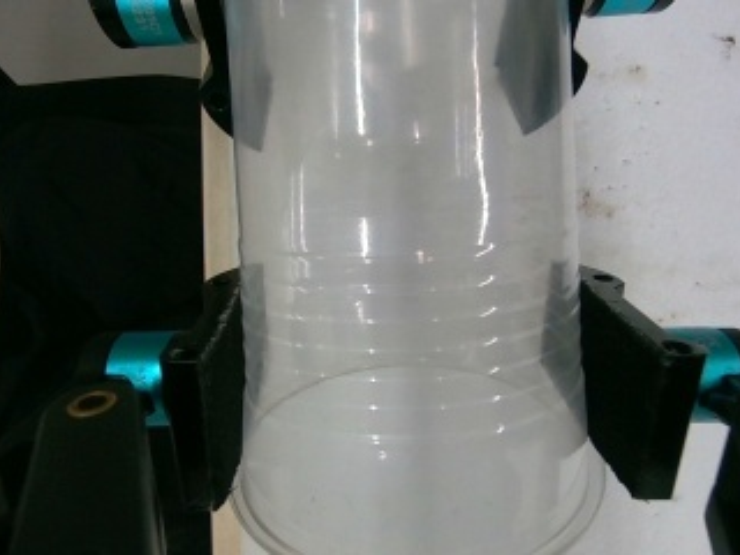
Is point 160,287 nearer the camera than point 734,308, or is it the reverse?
point 734,308
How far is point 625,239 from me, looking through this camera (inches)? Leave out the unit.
9.6
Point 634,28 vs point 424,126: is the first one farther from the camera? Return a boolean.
true
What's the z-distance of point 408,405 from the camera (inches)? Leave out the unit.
2.9
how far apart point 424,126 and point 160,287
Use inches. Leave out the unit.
14.4
